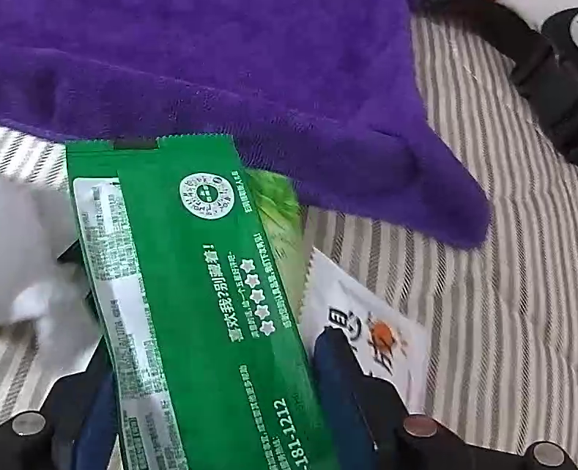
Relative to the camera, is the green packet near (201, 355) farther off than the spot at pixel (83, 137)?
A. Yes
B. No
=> B
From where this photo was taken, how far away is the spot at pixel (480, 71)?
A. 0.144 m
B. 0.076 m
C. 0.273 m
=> C
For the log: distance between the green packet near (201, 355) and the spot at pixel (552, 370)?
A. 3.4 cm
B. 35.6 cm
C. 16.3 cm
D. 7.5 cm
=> C
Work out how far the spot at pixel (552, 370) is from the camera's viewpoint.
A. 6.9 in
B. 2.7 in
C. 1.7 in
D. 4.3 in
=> A
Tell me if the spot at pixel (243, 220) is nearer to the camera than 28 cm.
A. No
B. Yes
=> B
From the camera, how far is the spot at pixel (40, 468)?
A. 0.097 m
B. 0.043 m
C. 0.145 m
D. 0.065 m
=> D
